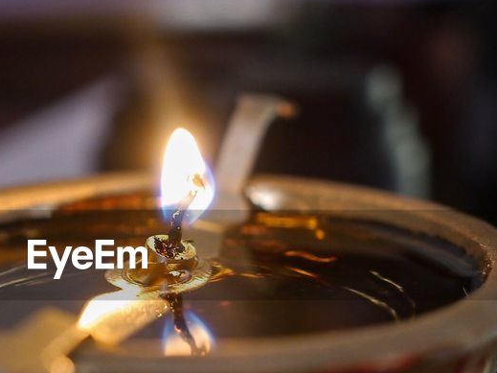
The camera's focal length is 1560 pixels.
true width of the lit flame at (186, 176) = 6 mm.
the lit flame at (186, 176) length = 11 mm.
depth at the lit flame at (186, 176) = 184 mm.
